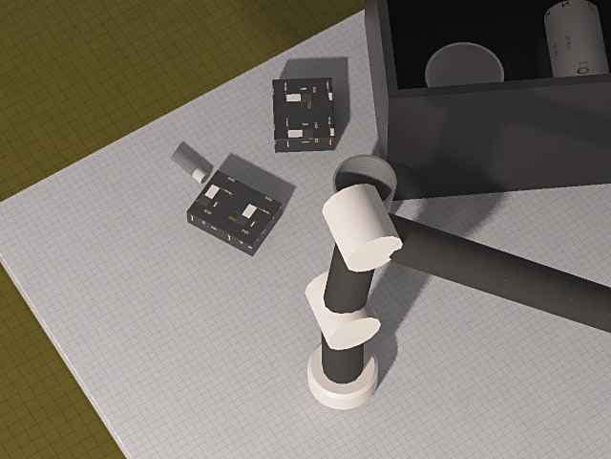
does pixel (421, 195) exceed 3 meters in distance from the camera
No
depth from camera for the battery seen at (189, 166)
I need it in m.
About 2.62 meters
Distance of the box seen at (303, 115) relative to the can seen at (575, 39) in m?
About 0.34 meters
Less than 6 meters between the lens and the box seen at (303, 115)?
Yes
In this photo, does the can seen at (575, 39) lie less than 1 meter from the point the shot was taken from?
No
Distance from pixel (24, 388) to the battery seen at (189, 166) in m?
About 0.83 meters
